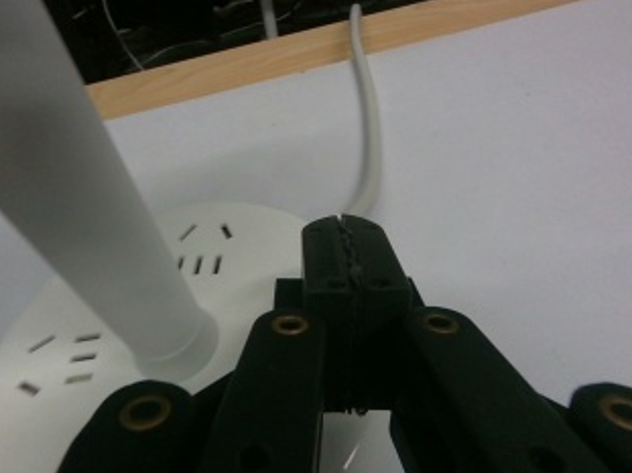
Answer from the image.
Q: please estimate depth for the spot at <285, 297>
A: The camera is 3.5 in from the spot at <285, 297>.
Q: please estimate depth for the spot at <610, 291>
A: The camera is 6.1 in from the spot at <610, 291>.
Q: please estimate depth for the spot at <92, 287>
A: The camera is 3.5 in from the spot at <92, 287>.
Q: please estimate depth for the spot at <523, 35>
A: The camera is 10.7 in from the spot at <523, 35>.
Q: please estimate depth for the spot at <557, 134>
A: The camera is 8.3 in from the spot at <557, 134>.
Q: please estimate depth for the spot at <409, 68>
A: The camera is 10.3 in from the spot at <409, 68>.
